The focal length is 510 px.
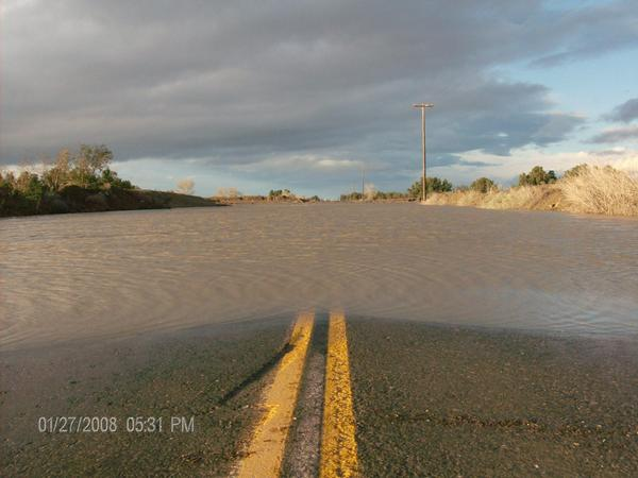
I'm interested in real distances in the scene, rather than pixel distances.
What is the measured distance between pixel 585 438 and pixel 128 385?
2912mm

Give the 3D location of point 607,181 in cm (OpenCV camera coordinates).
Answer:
(1383, -278, 2459)

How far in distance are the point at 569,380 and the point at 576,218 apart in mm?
21189

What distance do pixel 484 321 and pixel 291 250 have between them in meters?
7.18

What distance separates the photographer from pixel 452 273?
329 inches

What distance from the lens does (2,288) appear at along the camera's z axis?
305 inches

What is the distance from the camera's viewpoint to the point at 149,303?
6551 mm

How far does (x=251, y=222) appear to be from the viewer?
24750 millimetres

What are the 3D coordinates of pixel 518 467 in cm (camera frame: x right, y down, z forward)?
(94, 108, 242)

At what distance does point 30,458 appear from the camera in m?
2.64

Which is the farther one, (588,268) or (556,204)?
(556,204)

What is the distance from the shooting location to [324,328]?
16.8 ft

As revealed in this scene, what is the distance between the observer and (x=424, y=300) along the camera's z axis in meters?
6.49

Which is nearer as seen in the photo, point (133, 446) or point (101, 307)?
point (133, 446)

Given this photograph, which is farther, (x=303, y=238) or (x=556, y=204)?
(x=556, y=204)

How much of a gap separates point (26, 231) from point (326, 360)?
20.4 m

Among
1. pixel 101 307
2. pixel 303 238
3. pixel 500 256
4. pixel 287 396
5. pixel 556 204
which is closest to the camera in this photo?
pixel 287 396

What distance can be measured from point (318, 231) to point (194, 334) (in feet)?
43.0

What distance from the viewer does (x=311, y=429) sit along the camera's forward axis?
9.30ft

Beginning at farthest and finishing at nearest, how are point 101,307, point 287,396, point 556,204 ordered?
point 556,204 > point 101,307 > point 287,396

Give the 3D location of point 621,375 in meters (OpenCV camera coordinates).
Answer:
(2.14, 0.97, 3.64)

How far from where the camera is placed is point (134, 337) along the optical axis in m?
4.97

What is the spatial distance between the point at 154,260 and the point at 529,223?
14600 mm
